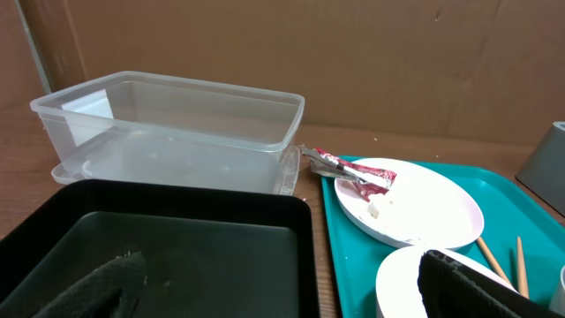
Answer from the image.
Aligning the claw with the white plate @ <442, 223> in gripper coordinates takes 20.0cm right and 15.7cm down.
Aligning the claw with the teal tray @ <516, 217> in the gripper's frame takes 32.1cm right and 17.1cm down.
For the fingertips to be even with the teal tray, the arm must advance 24.5cm.
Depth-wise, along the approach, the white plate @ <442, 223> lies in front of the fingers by 21.5cm.
